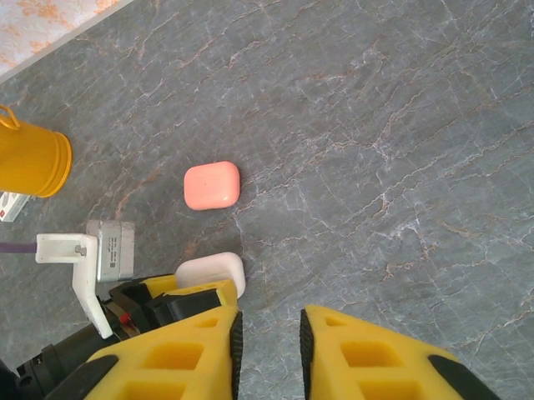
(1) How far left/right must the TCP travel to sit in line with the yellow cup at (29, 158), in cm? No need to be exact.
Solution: Probably 29 centimeters to the left.
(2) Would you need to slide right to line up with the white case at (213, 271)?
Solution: No.
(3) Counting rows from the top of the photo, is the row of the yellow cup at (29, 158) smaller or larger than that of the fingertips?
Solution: The row number is smaller for the yellow cup at (29, 158).
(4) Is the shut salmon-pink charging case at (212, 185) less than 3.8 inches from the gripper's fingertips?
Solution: No.
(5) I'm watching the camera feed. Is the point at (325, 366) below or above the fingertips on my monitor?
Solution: In the image, the point at (325, 366) is below the fingertips.
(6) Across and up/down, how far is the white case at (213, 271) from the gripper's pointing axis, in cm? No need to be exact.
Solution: The sideways and vertical offset from the gripper's axis to the white case at (213, 271) is 5 centimeters to the left and 11 centimeters down.
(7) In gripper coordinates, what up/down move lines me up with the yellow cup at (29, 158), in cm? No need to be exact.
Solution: The TCP, moving up or down in gripper coordinates to center on the yellow cup at (29, 158), needs to go 5 centimeters down.
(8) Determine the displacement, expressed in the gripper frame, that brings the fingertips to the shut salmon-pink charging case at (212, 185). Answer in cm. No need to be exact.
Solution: The gripper should go 6 centimeters to the left, 5 centimeters down and 22 centimeters forward.
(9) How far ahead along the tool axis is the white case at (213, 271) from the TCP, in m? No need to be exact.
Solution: Still 0.16 meters.
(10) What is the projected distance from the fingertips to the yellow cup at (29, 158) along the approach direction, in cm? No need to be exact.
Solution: 30 centimeters.
